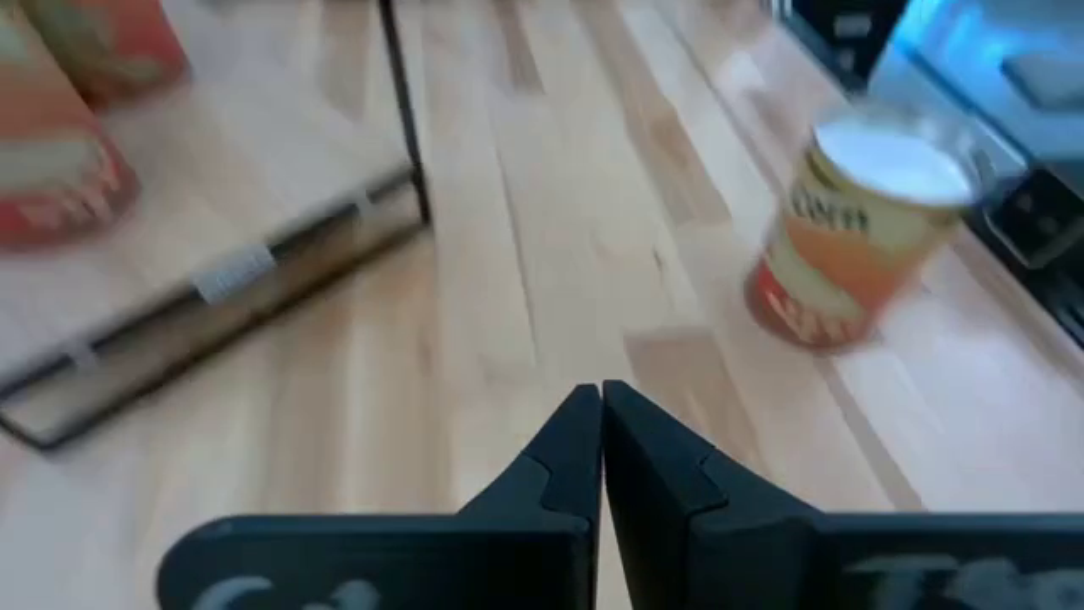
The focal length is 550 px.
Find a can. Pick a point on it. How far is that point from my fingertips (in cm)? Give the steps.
Where the fingertips would meet: at (598, 406), depth ≈ 11.0 cm
Can: at (893, 170), depth ≈ 21.0 cm
Forward = object depth − fingertip depth = 21.0 − 11.0 = 10.0 cm
Right of the fingertips ≈ 12.3 cm
Down from the fingertips ≈ -7.3 cm
Straight-line distance = √(forward² + right² + down²) = √(10.0² + 12.3² + (-7.3)²) = 17.5 cm
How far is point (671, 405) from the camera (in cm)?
25.4
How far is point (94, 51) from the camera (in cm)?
27.3
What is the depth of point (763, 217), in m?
0.334
